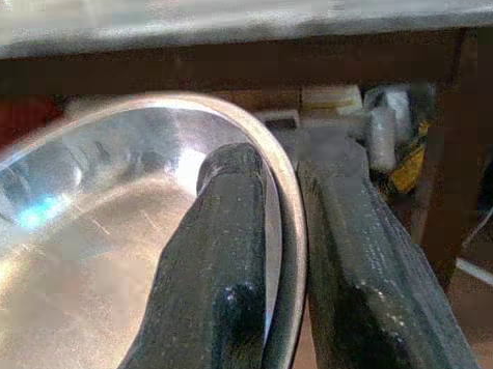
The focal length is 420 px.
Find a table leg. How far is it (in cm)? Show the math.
Position in the image: (469, 103)
Edges: (428, 142), (486, 157)
Size in the image = sqrt((486 - 428)^2 + (157 - 142)^2) = 60 px
Actual size: about 7.2 cm
Depth = focal length * actual size / size in the image = 420 * 7.2 / 60 = 50.4 cm
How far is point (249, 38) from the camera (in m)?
0.44
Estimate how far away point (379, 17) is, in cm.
40.4
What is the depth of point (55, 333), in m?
0.14
